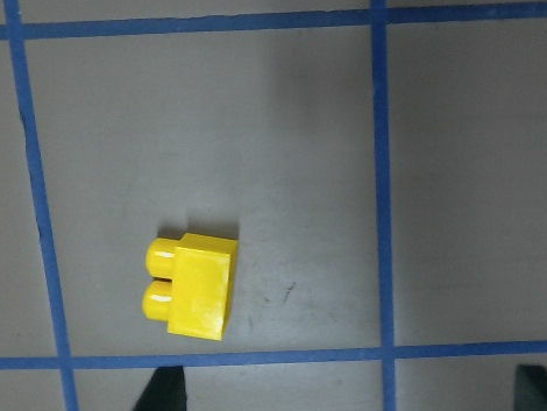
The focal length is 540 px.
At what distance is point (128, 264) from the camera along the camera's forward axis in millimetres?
379

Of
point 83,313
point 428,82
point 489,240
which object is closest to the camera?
point 428,82

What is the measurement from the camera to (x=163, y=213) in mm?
368

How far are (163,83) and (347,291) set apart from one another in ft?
0.608

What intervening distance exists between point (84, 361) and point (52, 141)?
0.158 meters

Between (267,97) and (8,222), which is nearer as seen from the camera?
(267,97)

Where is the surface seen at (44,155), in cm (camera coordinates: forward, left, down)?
(36.5, 15.0, -3.3)

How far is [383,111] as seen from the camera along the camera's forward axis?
1.120 feet

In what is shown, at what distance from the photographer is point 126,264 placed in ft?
1.243

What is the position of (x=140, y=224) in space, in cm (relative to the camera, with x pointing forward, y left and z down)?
(37.1, 8.9, 1.2)

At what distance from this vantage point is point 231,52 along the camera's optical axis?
0.340 metres

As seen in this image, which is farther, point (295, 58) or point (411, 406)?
point (411, 406)

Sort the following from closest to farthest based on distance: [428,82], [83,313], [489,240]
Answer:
[428,82], [489,240], [83,313]

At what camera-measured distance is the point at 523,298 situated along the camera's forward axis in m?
0.365

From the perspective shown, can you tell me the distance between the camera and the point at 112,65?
0.347 metres

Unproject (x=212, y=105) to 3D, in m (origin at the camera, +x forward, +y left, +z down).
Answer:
(0.349, 0.039, -0.065)

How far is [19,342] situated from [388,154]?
0.290 m

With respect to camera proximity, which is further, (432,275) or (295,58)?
(432,275)

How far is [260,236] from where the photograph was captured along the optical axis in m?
0.368

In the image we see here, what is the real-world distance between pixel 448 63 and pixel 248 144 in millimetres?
138

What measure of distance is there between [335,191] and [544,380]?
23.3cm

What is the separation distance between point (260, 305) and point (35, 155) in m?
0.180

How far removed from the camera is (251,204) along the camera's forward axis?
1.189 ft
